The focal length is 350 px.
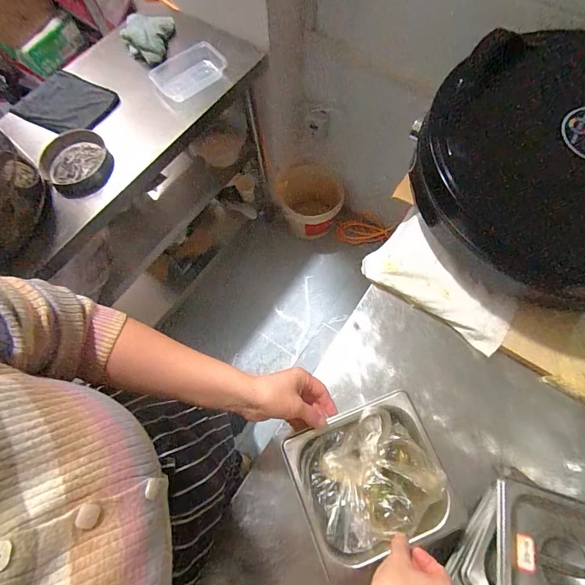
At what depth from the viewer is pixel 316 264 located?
1427 mm

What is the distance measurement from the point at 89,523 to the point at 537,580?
1.702ft

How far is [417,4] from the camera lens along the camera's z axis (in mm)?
682

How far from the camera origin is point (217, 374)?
38.0 cm

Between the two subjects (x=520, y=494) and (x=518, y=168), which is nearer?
(x=520, y=494)

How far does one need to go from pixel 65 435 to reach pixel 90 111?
79.3cm

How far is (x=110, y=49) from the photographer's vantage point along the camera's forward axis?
0.79 m

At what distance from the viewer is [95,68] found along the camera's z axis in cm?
79.0

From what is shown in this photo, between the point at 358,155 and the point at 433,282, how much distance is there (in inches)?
30.13

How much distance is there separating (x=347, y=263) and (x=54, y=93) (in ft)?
3.49

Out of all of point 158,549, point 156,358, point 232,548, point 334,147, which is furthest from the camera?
point 334,147

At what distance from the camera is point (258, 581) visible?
468 millimetres

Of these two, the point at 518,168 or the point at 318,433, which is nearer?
the point at 318,433

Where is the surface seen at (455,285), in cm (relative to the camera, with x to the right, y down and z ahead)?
(26.6, -1.1, 57.2)

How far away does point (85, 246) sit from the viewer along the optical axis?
0.82m

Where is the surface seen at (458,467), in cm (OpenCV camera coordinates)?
(23.4, 24.6, 50.0)

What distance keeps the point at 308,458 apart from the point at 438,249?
39.2 centimetres

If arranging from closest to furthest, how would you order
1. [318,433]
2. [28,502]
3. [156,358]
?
[28,502], [156,358], [318,433]

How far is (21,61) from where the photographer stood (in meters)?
1.25

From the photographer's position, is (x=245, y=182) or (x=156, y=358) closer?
(x=156, y=358)

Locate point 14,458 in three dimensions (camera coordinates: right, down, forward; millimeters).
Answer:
(-162, 97, 201)

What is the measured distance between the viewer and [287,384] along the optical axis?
1.326 ft

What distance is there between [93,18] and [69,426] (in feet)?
5.01
